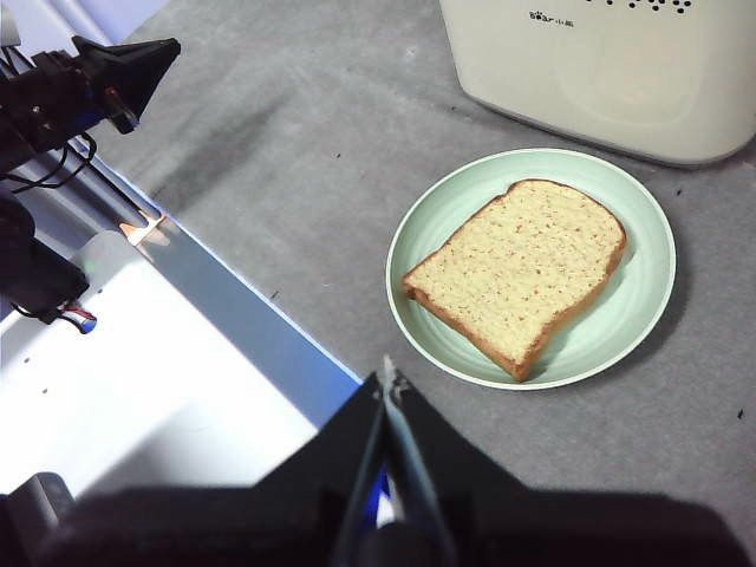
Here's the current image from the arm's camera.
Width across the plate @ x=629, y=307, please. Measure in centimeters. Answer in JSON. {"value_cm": 19.2}
